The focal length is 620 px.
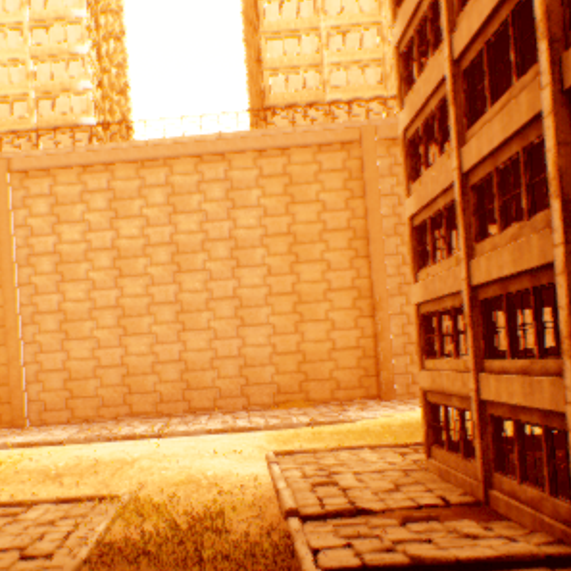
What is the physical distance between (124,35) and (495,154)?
2805 inches

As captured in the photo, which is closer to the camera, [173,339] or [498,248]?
[498,248]

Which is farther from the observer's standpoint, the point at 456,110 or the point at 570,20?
the point at 456,110

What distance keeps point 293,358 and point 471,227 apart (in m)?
25.5

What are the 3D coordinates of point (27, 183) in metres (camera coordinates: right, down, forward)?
(-17.86, -6.87, 41.48)

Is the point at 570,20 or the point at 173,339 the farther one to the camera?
the point at 173,339

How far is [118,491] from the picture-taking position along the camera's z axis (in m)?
22.3

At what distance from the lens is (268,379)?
41.3 meters

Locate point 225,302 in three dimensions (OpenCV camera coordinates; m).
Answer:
(-4.24, 1.35, 41.66)

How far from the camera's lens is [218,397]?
134 ft

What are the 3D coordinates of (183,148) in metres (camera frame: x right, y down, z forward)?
(-7.15, -9.02, 42.49)

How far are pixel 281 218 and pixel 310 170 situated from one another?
12.4ft

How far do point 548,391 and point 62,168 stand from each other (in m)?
36.5

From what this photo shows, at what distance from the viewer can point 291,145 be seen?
43.2m

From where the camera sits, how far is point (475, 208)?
56.7 ft

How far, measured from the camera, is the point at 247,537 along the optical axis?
15.0 meters

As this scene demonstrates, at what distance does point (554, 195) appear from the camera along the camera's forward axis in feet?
41.4

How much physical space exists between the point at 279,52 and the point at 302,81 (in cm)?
312

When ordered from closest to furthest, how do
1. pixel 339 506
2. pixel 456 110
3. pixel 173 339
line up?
pixel 339 506 → pixel 456 110 → pixel 173 339

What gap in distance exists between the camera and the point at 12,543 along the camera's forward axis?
52.2ft

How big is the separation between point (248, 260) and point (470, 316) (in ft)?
85.9

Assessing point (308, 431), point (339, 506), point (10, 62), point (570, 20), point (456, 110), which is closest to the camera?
point (570, 20)

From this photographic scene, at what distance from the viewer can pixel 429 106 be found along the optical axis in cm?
2030
